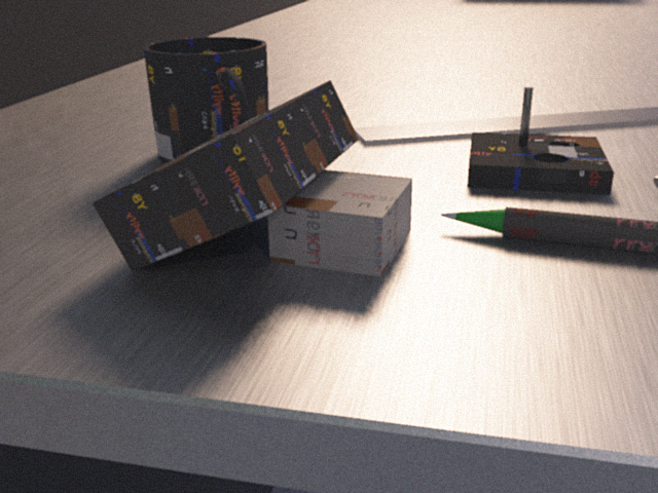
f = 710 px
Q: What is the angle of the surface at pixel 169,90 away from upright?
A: approximately 1°
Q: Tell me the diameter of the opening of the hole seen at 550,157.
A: approximately 0.7 inches
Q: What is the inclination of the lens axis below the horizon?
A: approximately 24°
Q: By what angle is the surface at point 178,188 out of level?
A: approximately 90°
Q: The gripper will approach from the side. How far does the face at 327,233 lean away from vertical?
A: approximately 0°
